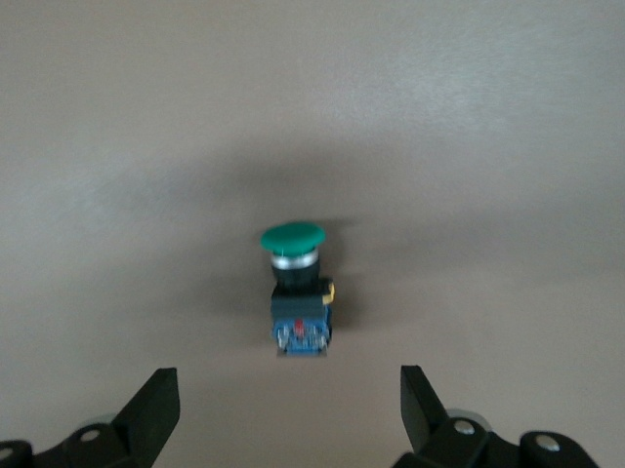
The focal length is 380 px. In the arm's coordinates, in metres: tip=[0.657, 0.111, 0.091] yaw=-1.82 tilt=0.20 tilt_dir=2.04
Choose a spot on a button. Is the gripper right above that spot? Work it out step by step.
Button: at (296, 290)
Spot straight below the gripper: (313, 306)
Offset right in the picture: about -0.012 m
Offset up in the picture: about 0.006 m
Picture right, in the arm's axes = (cos(yaw), sin(yaw)) = (cos(-1.82), sin(-1.82)) = (-0.247, -0.969)
Picture up, in the arm's axes = (-sin(yaw), cos(yaw)) = (0.969, -0.247)
Move = offset right * picture right + offset up * picture up = -0.012 * (-0.247, -0.969) + 0.006 * (0.969, -0.247) = (0.009, 0.010) m
New position = tip + move = (0.657, 0.111) + (0.009, 0.010) = (0.666, 0.121) m
Distance to move = sqrt(0.009^2 + 0.010^2) = 0.013 m
Lined up (within 0.02 m)? 0.013 < 0.02, so yes
